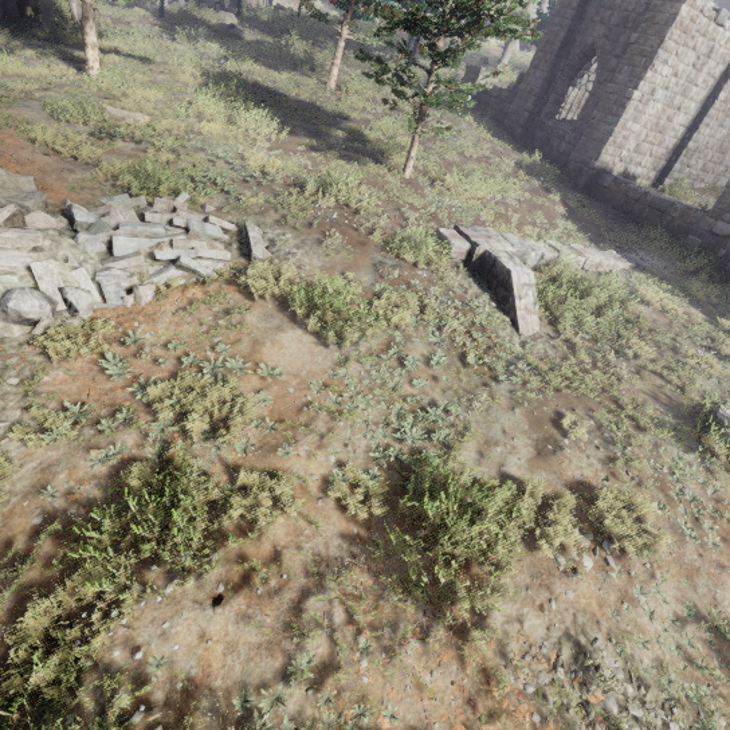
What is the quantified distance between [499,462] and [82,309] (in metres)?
6.94

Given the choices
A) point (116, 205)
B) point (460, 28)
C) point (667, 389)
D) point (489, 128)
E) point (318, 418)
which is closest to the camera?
point (318, 418)

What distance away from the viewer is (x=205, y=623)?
4.54 meters

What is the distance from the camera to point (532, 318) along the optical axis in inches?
387

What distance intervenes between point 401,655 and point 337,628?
0.74m

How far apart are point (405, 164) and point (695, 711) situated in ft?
44.4

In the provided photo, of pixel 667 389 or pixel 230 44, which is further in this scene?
pixel 230 44

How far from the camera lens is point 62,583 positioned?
4.42m

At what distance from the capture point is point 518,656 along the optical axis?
502 cm

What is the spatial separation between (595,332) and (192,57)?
18.7 m

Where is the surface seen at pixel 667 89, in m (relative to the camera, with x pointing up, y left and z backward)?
(11.09, -12.17, -16.45)

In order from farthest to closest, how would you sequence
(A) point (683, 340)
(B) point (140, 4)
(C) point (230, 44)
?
(B) point (140, 4), (C) point (230, 44), (A) point (683, 340)

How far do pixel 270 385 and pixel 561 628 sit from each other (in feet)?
16.4

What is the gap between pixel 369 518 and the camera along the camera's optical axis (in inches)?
229

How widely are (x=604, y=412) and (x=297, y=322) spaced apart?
19.7 feet

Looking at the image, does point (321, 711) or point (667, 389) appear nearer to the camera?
point (321, 711)

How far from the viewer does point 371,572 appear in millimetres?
5311

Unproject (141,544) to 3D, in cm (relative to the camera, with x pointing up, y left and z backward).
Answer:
(-188, 235, -468)

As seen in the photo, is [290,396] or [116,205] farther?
[116,205]

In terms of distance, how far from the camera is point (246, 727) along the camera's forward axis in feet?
13.4

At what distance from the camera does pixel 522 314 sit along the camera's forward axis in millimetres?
9671

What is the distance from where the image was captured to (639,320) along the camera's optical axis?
10719 mm

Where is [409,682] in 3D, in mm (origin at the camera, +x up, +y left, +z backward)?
(-3330, -481, -4682)
